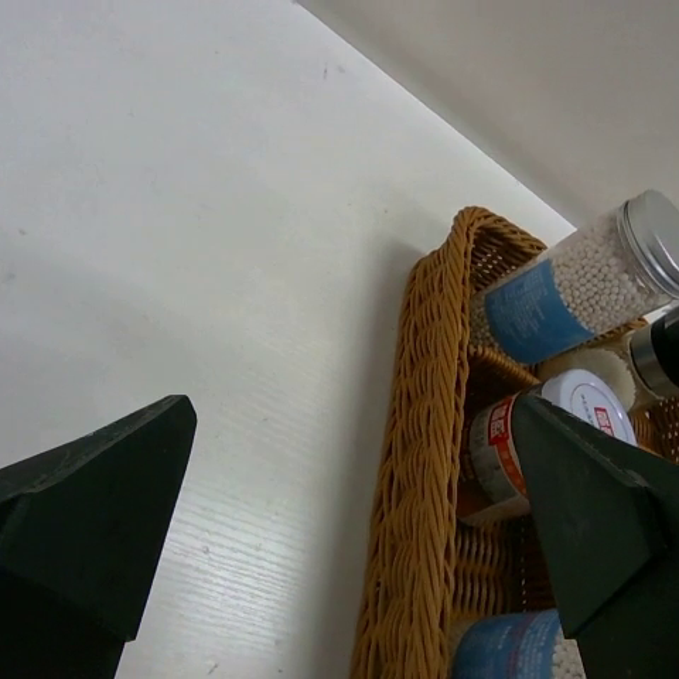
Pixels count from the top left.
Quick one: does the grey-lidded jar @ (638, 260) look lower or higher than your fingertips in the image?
higher
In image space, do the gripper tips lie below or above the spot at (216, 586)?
above
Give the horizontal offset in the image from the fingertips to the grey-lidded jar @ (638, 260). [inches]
right 5.4
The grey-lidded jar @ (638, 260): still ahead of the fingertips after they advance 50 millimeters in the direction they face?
yes
